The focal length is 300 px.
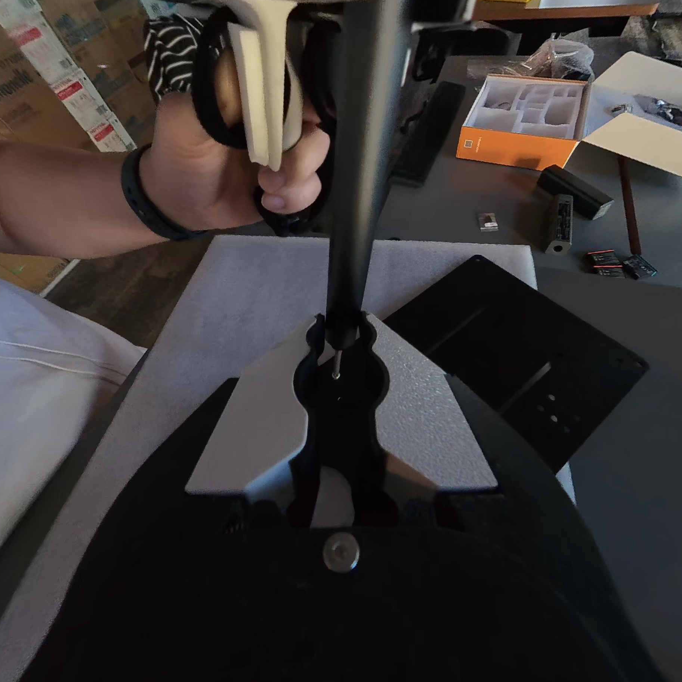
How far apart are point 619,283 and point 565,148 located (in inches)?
31.77

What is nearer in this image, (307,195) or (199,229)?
(307,195)

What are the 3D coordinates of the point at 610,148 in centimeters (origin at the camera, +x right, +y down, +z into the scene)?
(66.4, -47.2, 73.3)

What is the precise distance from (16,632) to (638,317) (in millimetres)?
401

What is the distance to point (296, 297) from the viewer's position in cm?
24.2

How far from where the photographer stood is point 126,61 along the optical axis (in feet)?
6.796

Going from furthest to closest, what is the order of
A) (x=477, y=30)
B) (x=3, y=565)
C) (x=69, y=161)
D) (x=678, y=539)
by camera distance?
1. (x=477, y=30)
2. (x=69, y=161)
3. (x=3, y=565)
4. (x=678, y=539)

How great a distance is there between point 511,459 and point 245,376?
0.077 meters

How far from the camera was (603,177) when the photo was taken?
79.3 centimetres

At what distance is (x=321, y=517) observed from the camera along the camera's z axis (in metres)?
0.157

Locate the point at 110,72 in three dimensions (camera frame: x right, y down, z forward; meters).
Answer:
(-1.496, -1.737, 1.995)

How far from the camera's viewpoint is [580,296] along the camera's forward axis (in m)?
0.213

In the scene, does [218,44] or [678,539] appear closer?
[218,44]

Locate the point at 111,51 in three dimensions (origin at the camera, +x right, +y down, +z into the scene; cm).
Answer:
(-147.7, -185.7, 197.8)

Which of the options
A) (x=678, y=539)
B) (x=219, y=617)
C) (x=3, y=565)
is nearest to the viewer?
(x=219, y=617)

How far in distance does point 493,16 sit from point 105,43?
228.4 centimetres

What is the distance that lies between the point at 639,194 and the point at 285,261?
0.981 meters

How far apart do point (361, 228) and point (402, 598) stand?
97 mm

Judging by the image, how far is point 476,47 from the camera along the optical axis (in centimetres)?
180.6

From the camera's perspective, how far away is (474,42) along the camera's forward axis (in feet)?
5.839

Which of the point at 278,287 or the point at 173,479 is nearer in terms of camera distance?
the point at 173,479

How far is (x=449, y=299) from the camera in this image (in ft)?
0.717

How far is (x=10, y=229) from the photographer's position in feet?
0.803
